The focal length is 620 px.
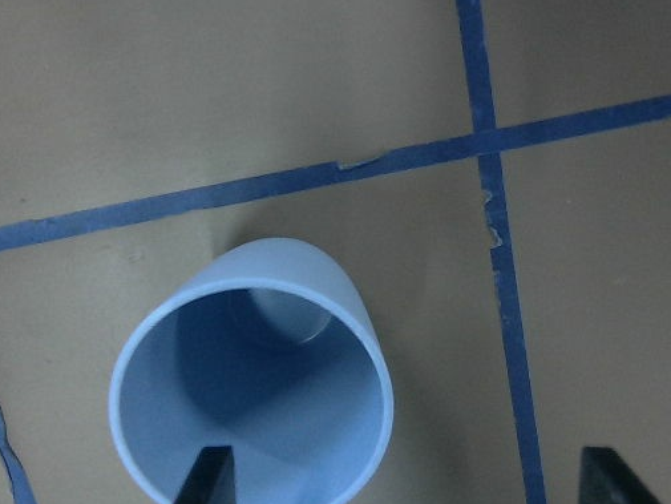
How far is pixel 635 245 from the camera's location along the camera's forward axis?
0.27 metres

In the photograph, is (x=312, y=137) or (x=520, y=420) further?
(x=520, y=420)

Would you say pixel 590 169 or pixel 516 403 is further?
pixel 516 403

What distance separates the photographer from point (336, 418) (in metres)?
0.23

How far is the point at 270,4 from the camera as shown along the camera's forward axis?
0.803 feet

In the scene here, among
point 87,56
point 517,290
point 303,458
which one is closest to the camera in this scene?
point 303,458

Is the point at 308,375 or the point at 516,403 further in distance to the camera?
the point at 516,403

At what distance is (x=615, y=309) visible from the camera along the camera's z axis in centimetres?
27.7

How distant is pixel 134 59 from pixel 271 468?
0.547 ft

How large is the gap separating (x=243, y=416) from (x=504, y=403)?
0.12 meters

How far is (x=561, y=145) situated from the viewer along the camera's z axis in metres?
0.26

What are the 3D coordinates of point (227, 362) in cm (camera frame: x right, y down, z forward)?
(-4.4, 4.6, 25.7)

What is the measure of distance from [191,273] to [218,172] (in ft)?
0.15

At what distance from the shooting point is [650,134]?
258 mm

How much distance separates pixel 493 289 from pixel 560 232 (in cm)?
3.8

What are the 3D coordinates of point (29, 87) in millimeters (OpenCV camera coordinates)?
(-123, -67, 252)

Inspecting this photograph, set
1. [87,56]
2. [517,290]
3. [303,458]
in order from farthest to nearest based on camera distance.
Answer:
[517,290] → [87,56] → [303,458]

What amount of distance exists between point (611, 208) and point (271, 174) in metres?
0.15

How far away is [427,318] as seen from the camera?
0.28 m

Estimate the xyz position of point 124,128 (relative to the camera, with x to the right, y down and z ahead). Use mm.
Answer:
(-87, -51, 256)

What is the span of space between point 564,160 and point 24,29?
0.743 ft

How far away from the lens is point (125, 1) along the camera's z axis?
0.802 feet

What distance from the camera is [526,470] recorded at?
29.7cm
